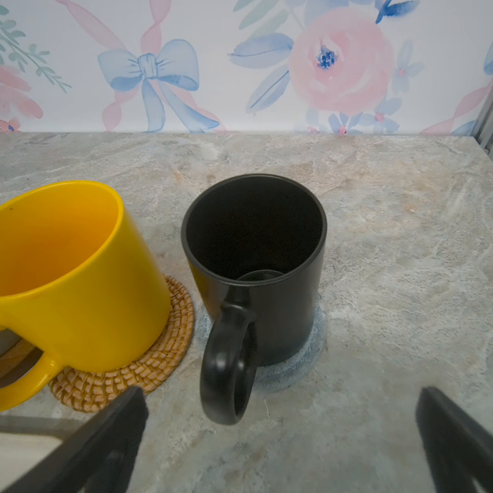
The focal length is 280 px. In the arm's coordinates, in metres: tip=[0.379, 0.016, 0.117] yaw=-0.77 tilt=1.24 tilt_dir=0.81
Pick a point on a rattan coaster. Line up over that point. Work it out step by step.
Rattan coaster: pixel (84, 391)
Going straight down, the gripper lands at: (280, 462)
Offset right in the picture ≈ -0.134 m
Offset up in the picture ≈ 0.037 m
Picture right, in the arm's axes = (cos(yaw), sin(yaw)) = (cos(-0.77), sin(-0.77)) = (0.718, -0.696)
Picture up, in the arm's axes = (-sin(yaw), cos(yaw)) = (0.696, 0.718)
Move = offset right × picture right + offset up × picture up = -0.134 × (0.718, -0.696) + 0.037 × (0.696, 0.718) = (-0.070, 0.120) m
Target = tip + move = (0.379, 0.016) + (-0.070, 0.120) = (0.309, 0.136) m
Distance to move = √((-0.070)² + 0.120²) = 0.139 m
Lined up to begin with (within 0.02 m)? 0.139 ≥ 0.02, so no
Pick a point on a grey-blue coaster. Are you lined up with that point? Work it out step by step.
Grey-blue coaster: pixel (284, 373)
Going straight down, the gripper lands at: (280, 462)
Offset right in the picture ≈ 0.003 m
Offset up in the picture ≈ 0.046 m
Picture right, in the arm's axes = (cos(yaw), sin(yaw)) = (cos(-0.77), sin(-0.77)) = (0.718, -0.696)
Picture up, in the arm's axes = (-sin(yaw), cos(yaw)) = (0.696, 0.718)
Move = offset right × picture right + offset up × picture up = 0.003 × (0.718, -0.696) + 0.046 × (0.696, 0.718) = (0.034, 0.031) m
Target = tip + move = (0.379, 0.016) + (0.034, 0.031) = (0.413, 0.047) m
Distance to move = √(0.034² + 0.031²) = 0.046 m
Lined up (within 0.02 m)? 0.046 ≥ 0.02, so no
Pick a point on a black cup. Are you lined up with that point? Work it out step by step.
Black cup: pixel (254, 229)
Going straight down, the gripper lands at: (280, 462)
Offset right in the picture ≈ -0.019 m
Offset up in the picture ≈ 0.123 m
Picture right, in the arm's axes = (cos(yaw), sin(yaw)) = (cos(-0.77), sin(-0.77)) = (0.718, -0.696)
Picture up, in the arm's axes = (-sin(yaw), cos(yaw)) = (0.696, 0.718)
Move = offset right × picture right + offset up × picture up = -0.019 × (0.718, -0.696) + 0.123 × (0.696, 0.718) = (0.072, 0.102) m
Target = tip + move = (0.379, 0.016) + (0.072, 0.102) = (0.451, 0.118) m
Distance to move = √(0.072² + 0.102²) = 0.125 m
Lined up (within 0.02 m)? 0.125 ≥ 0.02, so no
